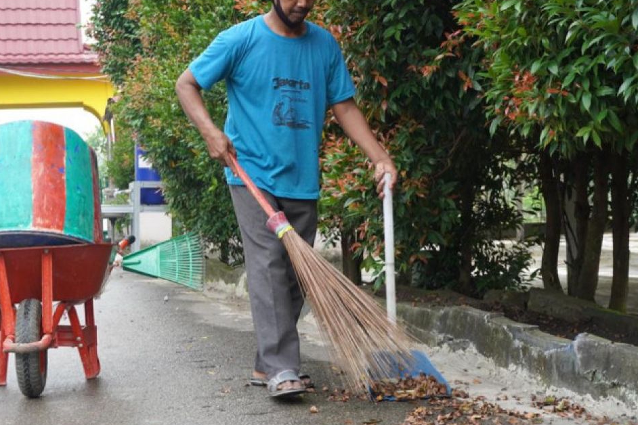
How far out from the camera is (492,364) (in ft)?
17.4

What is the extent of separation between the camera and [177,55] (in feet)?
30.6

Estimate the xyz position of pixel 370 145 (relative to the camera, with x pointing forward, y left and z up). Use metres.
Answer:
(5.03, -0.26, 0.34)

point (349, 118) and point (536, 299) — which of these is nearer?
point (349, 118)

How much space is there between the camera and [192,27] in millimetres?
9186

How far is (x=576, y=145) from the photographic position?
4.41 meters

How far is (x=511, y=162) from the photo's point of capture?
744 centimetres

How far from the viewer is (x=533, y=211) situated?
8910mm

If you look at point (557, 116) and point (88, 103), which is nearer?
point (557, 116)

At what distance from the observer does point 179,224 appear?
466 inches

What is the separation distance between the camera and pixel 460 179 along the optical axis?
683cm

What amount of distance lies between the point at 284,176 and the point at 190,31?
5126mm

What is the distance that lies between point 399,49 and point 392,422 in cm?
226

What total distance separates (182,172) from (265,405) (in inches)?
249

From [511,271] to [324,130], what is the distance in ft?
6.62

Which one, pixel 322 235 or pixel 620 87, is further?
pixel 322 235

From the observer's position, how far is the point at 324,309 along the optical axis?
455 cm

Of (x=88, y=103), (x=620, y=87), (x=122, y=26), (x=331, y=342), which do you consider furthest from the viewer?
(x=88, y=103)

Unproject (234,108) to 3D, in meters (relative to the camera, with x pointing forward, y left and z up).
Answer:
(4.96, 0.42, 0.51)

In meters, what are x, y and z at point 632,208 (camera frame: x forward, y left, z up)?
(8.14, -2.56, 0.03)

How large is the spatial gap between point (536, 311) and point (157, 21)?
5419 mm

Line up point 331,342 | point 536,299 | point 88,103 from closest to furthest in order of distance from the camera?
1. point 331,342
2. point 536,299
3. point 88,103

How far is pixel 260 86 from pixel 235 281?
17.4 ft
